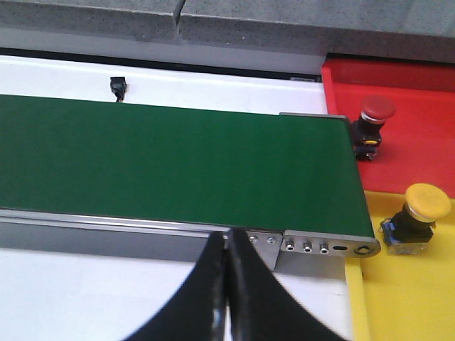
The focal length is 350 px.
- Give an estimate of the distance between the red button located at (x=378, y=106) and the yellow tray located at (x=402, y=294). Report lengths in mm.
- 196 mm
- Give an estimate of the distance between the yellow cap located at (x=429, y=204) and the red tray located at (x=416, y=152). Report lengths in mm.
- 170 mm
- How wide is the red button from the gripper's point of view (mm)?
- 35 mm
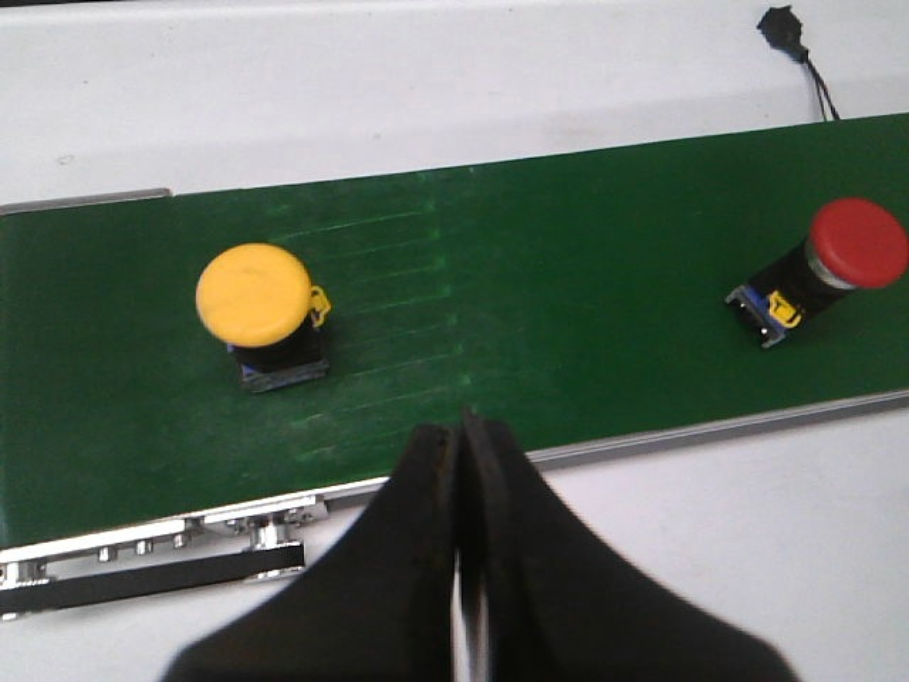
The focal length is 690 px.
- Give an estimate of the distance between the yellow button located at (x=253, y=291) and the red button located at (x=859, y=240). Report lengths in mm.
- 217 mm
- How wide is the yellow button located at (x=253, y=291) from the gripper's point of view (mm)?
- 37 mm
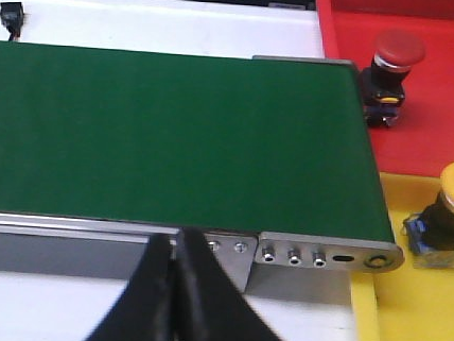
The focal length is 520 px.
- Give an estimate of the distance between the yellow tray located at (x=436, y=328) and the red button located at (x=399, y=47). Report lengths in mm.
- 196 mm
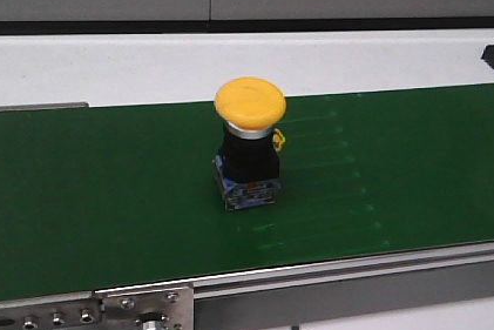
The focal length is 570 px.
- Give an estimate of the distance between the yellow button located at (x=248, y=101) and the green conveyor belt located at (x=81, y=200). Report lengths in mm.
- 122 mm
